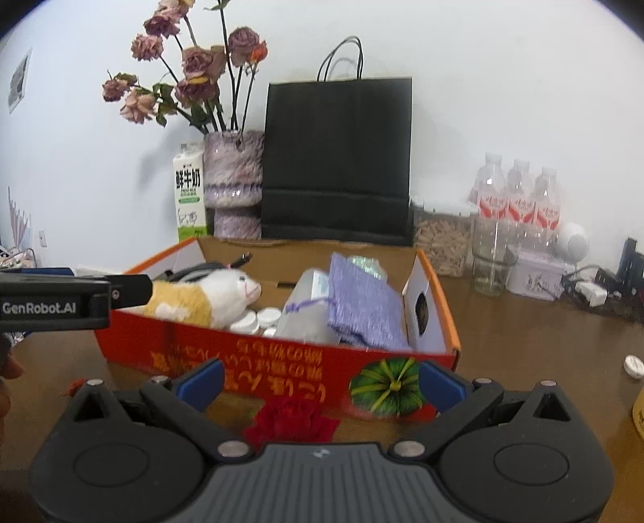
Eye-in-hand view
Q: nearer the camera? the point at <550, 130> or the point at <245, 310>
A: The point at <245, 310>.
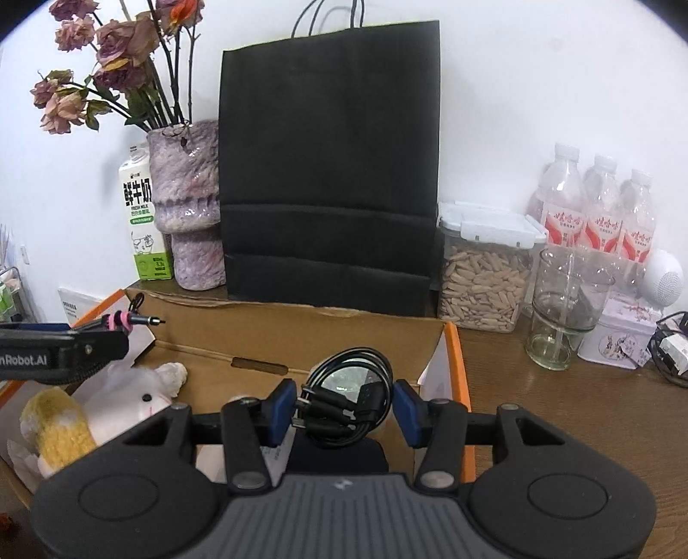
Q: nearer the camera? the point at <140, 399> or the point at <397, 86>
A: The point at <140, 399>.
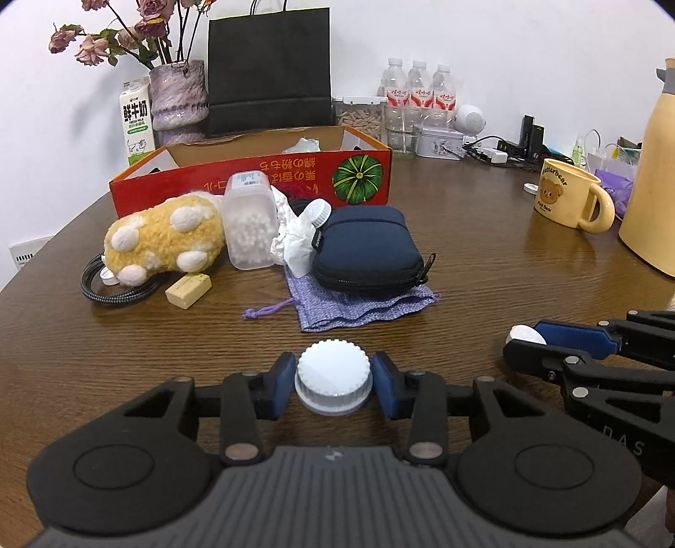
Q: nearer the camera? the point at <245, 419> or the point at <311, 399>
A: The point at <245, 419>.
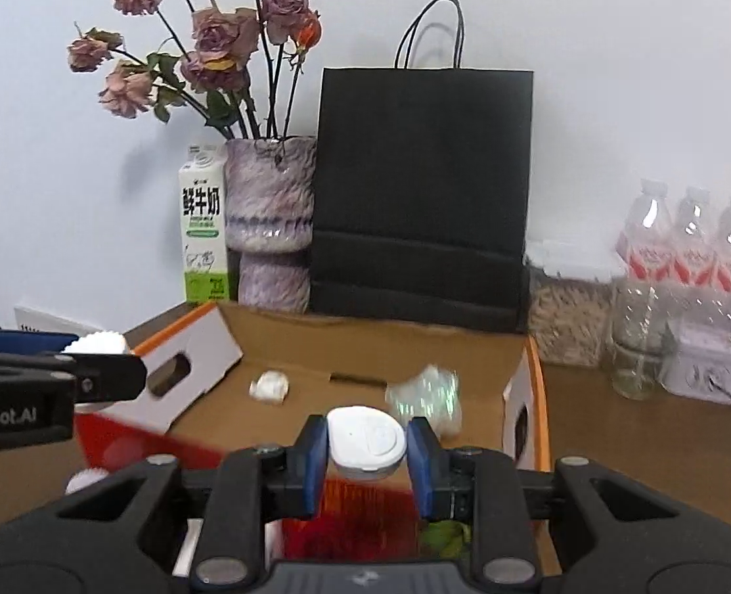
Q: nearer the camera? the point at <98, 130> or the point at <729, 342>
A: The point at <729, 342>.
